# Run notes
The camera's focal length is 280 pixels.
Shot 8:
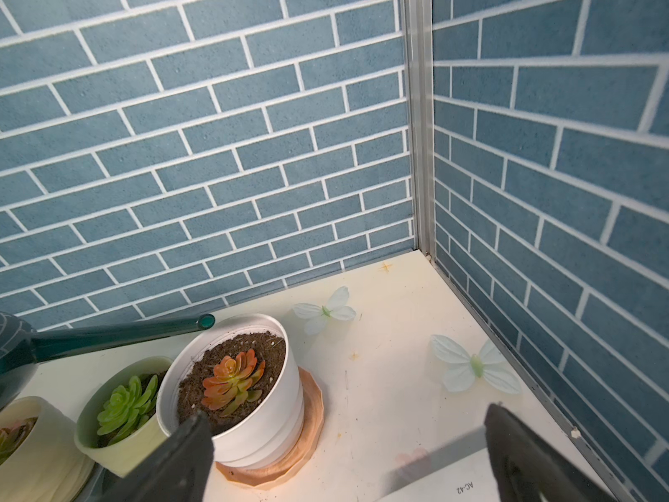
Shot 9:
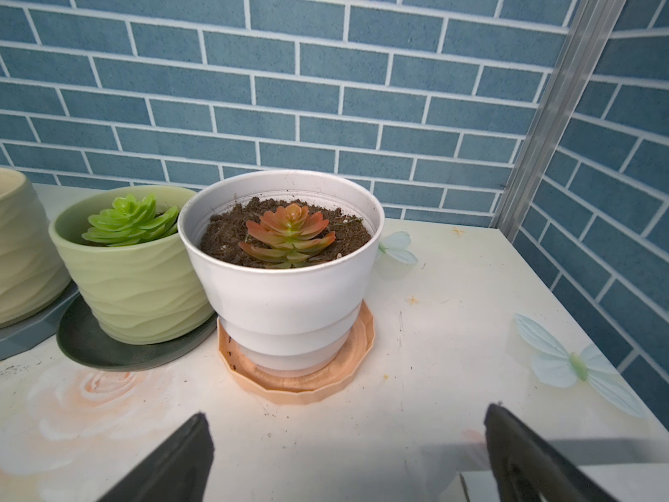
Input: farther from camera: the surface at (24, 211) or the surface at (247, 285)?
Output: The surface at (24, 211).
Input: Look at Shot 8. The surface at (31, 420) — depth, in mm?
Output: 327 mm.
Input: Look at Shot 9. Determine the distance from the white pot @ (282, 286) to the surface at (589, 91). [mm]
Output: 468 mm.
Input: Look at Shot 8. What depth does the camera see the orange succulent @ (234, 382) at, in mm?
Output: 279 mm.
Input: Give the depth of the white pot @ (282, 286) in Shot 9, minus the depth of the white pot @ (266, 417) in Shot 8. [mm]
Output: -100 mm.
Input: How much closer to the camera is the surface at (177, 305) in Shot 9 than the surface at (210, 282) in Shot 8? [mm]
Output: 330 mm.
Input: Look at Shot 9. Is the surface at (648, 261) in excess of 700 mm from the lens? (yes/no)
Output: No.
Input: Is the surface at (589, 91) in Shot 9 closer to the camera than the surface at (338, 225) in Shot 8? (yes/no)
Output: Yes.
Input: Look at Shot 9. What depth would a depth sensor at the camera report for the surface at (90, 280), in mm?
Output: 195 mm.
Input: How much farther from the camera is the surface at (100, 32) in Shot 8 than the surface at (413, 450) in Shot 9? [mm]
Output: 172 mm.
